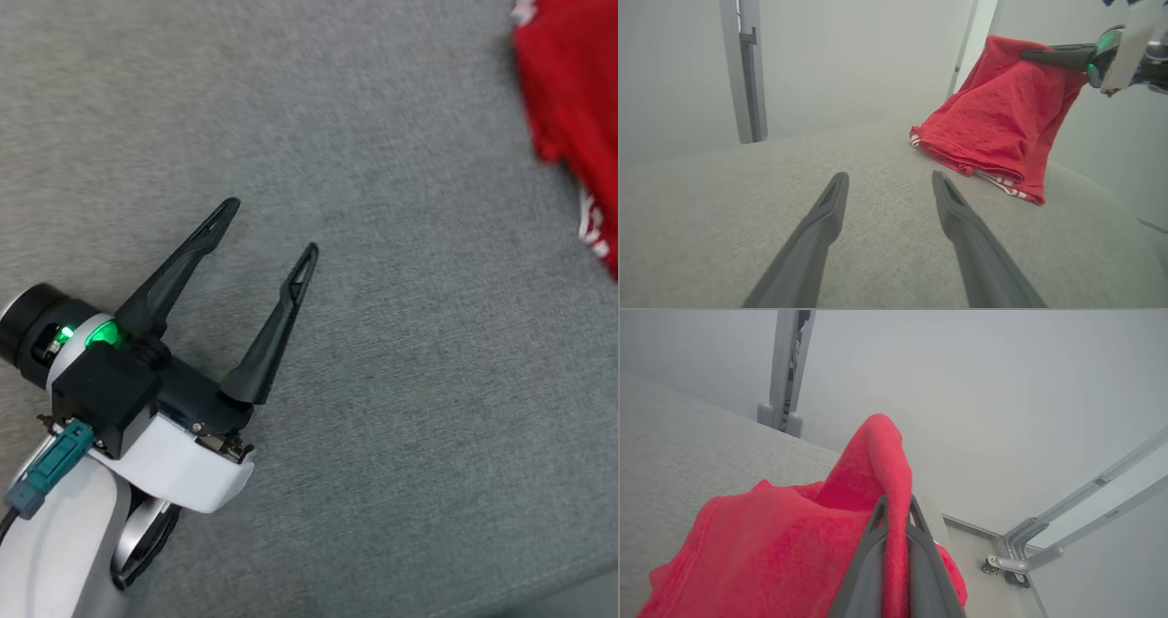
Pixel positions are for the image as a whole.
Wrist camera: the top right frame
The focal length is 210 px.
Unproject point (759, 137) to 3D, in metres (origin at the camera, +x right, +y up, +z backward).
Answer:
(-0.350, 0.068, -0.543)

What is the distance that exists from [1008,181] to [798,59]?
0.549m

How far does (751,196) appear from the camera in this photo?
0.169m

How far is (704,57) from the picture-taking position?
0.391 meters

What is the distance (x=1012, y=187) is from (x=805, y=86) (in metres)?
0.553

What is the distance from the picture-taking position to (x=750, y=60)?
455mm

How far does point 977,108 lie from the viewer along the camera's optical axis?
30.1cm

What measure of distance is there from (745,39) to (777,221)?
474mm

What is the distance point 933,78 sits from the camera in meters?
0.982

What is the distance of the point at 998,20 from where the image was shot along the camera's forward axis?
0.918m

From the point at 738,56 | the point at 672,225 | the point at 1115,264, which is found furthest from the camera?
the point at 738,56

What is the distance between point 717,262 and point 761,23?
0.518 m

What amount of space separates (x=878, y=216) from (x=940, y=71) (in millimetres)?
985

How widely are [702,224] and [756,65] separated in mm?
461

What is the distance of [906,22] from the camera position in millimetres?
722

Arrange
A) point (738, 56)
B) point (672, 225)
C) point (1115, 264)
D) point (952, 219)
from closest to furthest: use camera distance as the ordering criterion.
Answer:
point (952, 219), point (672, 225), point (1115, 264), point (738, 56)

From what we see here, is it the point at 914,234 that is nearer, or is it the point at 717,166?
the point at 914,234

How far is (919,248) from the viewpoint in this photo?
155 mm

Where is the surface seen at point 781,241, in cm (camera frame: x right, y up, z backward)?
(-7.4, -5.2, -13.7)

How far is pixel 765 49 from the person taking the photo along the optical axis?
1.533 ft

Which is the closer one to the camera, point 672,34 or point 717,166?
point 717,166

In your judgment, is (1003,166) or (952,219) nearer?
(952,219)

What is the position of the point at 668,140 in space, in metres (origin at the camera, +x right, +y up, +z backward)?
(-0.448, 0.046, -0.398)
